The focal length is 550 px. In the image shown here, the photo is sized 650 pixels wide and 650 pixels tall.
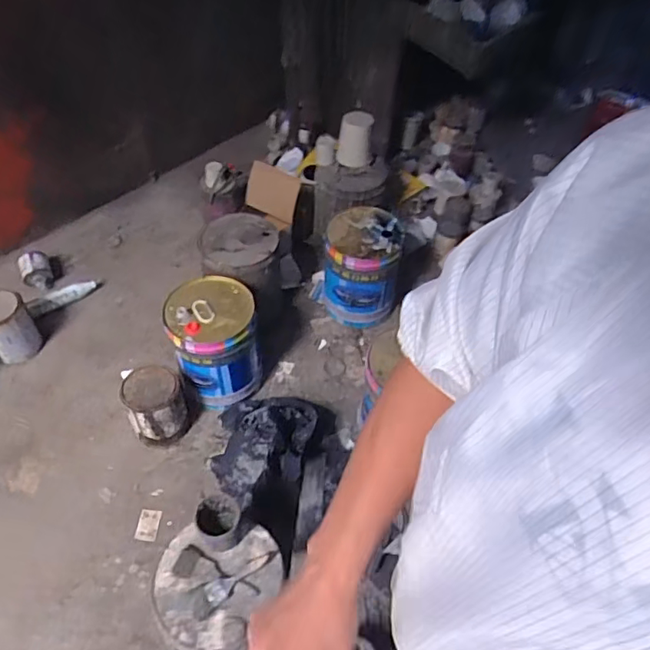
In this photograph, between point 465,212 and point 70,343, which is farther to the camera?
point 465,212

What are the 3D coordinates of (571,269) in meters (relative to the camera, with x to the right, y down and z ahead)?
(0.121, -0.027, 0.272)

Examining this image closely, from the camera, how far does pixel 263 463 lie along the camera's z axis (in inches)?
52.29

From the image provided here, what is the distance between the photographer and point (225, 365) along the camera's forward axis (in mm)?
1531

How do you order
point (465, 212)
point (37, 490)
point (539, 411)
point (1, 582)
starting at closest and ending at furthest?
point (539, 411), point (1, 582), point (37, 490), point (465, 212)

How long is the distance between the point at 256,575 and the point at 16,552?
718mm

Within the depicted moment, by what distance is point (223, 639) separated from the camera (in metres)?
1.032

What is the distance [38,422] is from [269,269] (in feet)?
2.669

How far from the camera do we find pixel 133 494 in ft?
4.979

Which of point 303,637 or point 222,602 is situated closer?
point 303,637

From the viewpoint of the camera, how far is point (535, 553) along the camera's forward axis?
28.4cm

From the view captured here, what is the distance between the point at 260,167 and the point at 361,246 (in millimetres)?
551

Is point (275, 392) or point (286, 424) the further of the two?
point (275, 392)

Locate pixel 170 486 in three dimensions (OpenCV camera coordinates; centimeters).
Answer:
(-42.6, 44.8, 153.0)

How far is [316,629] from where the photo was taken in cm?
44.8

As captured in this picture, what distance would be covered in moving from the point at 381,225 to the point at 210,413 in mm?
807

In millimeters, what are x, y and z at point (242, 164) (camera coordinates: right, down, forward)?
(-366, -710, 2449)

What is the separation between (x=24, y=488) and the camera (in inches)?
59.43

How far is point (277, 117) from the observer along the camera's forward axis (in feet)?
8.273

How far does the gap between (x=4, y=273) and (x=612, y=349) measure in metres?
2.123

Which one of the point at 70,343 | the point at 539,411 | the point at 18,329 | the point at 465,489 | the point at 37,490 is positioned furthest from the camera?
the point at 70,343

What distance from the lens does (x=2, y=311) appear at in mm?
1671

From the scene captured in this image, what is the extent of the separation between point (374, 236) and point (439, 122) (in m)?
0.963
